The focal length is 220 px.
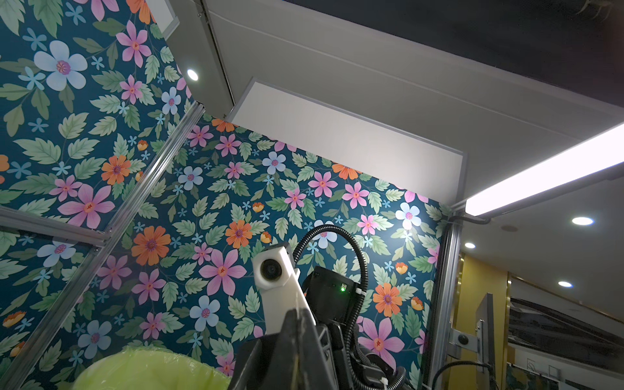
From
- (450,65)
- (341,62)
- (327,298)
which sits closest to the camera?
(327,298)

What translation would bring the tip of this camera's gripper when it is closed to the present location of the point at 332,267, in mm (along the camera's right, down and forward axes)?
(97, 162, 596)

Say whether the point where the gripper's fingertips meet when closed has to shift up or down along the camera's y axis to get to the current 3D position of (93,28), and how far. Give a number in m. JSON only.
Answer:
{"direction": "up", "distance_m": 0.418}

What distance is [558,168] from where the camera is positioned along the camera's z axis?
1.613 feet

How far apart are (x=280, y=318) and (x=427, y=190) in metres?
0.822

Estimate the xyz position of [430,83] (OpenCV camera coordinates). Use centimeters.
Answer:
(89.8, -73.8, 151.5)

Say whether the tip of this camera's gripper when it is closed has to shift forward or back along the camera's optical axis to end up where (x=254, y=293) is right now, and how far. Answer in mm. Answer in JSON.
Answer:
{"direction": "forward", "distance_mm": 573}

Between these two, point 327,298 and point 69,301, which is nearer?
point 327,298

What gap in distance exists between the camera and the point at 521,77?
4.347ft

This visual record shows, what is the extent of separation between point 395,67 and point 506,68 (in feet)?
2.043

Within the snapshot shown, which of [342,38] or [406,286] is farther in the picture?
[342,38]

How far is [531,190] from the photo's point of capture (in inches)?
20.93

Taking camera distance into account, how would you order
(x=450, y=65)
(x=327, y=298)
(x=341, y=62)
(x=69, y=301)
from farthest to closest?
(x=341, y=62) > (x=450, y=65) > (x=69, y=301) > (x=327, y=298)

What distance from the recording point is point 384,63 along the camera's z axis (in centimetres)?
151.2

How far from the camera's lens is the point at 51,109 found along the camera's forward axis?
47.4 cm

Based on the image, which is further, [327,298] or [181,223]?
[181,223]

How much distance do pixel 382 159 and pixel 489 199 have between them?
1.209 ft

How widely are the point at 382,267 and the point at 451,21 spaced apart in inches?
59.82

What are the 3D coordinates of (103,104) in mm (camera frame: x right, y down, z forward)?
(-518, -227, 570)

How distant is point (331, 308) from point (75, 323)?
30.93 inches

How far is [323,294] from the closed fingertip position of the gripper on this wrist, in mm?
207

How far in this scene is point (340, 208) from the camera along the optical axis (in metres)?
0.765

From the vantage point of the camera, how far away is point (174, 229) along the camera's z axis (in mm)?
723

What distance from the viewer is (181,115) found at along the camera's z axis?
33.44 inches

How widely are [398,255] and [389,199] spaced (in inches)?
7.23

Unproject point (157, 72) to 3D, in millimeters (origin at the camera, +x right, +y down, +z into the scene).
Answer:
(-459, -369, 694)

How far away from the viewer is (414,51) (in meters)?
1.392
